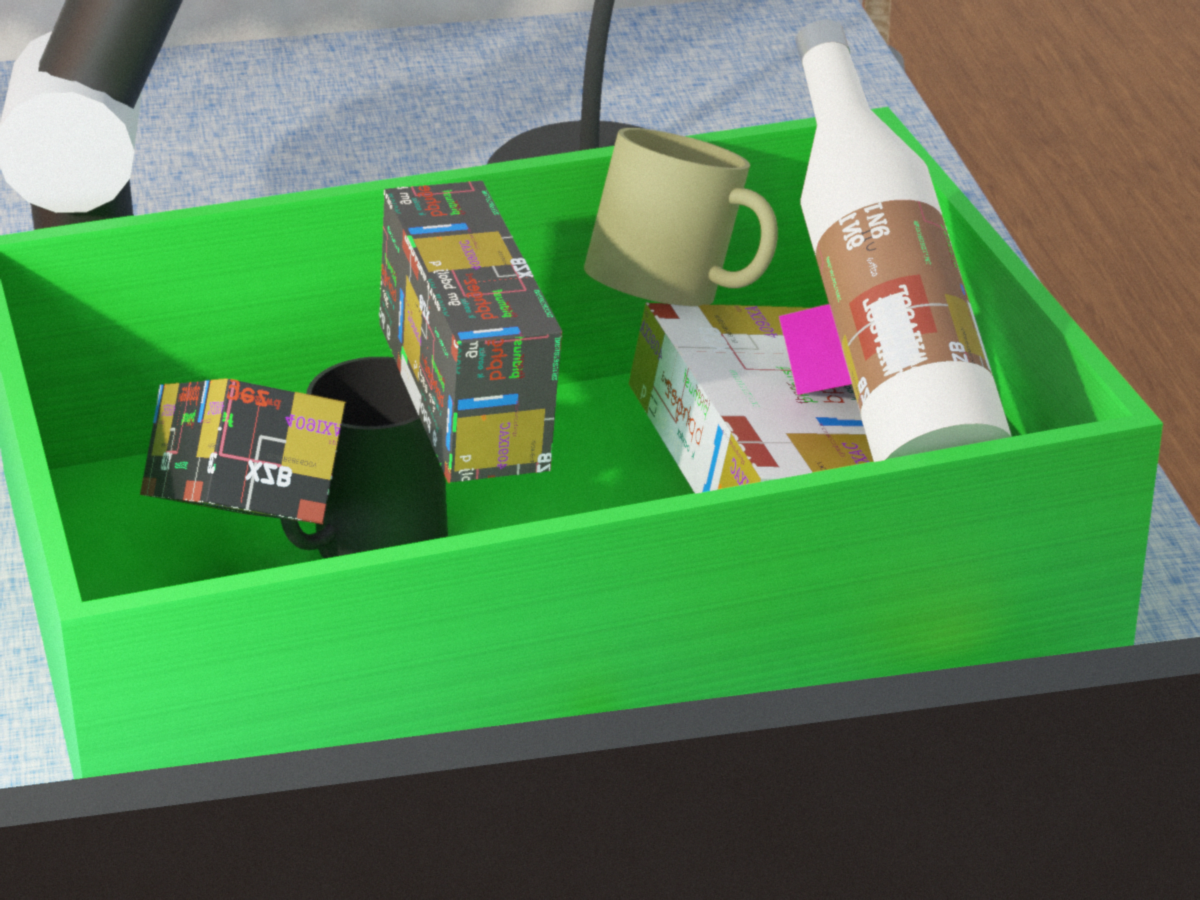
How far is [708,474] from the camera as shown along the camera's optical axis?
5.313ft

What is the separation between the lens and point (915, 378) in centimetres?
151.2

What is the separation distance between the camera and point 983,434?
1.511m

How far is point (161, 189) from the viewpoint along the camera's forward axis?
2.098 meters

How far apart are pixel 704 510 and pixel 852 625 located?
0.130m

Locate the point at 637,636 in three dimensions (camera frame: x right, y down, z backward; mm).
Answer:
(20, 100, -1487)

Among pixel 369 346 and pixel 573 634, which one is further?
pixel 369 346

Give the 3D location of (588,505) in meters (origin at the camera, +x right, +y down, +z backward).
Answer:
(-0.007, 0.035, -1.745)

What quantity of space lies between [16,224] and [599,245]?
54.2 centimetres

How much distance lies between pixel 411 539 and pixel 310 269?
0.200 m

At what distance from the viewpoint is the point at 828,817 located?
99.0 centimetres

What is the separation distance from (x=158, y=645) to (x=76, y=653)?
0.134ft

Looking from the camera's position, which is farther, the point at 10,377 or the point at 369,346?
the point at 369,346

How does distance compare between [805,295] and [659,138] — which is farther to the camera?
[805,295]

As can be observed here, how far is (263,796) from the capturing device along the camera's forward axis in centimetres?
93.4

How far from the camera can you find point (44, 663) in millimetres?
1618

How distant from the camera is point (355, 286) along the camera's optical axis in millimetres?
1774
